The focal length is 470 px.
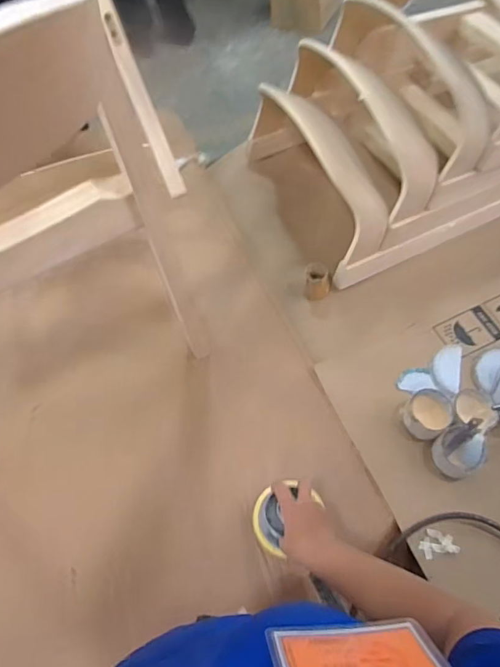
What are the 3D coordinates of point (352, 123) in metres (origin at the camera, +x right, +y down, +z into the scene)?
(0.275, -0.563, 1.239)

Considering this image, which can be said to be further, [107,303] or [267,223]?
[267,223]

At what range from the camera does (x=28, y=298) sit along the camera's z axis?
41.79 inches

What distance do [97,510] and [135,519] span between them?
0.239 ft

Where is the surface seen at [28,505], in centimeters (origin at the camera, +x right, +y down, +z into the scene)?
(-39.4, 30.7, 88.4)

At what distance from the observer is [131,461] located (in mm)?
917

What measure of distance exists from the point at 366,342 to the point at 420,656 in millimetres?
728

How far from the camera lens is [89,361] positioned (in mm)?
1005

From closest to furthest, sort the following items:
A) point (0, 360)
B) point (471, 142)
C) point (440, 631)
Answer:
point (440, 631), point (471, 142), point (0, 360)

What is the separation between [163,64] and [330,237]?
2.030 meters

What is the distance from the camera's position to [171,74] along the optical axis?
2430 millimetres

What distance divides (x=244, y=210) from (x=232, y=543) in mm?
807

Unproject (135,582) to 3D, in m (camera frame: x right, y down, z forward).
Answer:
(-0.187, 0.409, 0.807)

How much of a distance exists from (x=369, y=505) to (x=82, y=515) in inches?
19.97

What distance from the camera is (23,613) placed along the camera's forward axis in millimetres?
787

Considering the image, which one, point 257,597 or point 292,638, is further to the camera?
point 257,597

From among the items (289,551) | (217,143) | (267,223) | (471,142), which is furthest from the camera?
(217,143)

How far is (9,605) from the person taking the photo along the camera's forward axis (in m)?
0.793

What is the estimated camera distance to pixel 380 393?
0.920m

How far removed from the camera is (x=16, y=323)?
3.434 ft

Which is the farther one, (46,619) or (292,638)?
(46,619)

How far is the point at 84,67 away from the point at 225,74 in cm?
253.9

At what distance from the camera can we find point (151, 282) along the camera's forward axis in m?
1.028
